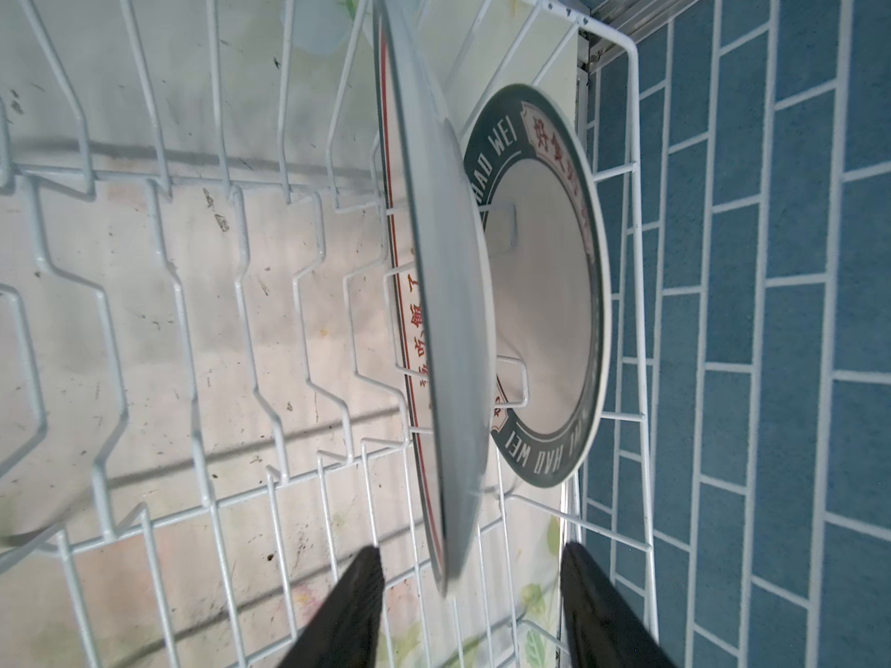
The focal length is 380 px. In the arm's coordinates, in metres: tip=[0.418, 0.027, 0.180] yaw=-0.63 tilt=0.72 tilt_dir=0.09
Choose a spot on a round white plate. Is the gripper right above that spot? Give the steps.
Round white plate: at (525, 163)
Where the gripper would land: (313, 433)
Offset right in the image ≈ 0.074 m
Offset up in the image ≈ 0.132 m
Image right, in the arm's axes = (cos(yaw), sin(yaw)) = (cos(-0.63), sin(-0.63)) = (0.808, -0.589)
Image up, in the arm's axes = (-sin(yaw), cos(yaw)) = (0.589, 0.808)
Move = offset right × image right + offset up × image up = 0.074 × (0.808, -0.589) + 0.132 × (0.589, 0.808) = (0.138, 0.063) m
Target = tip + move = (0.418, 0.027) + (0.138, 0.063) = (0.556, 0.090) m
Distance to move = √(0.138² + 0.063²) = 0.152 m
Lined up (within 0.02 m)? 0.152 ≥ 0.02, so no
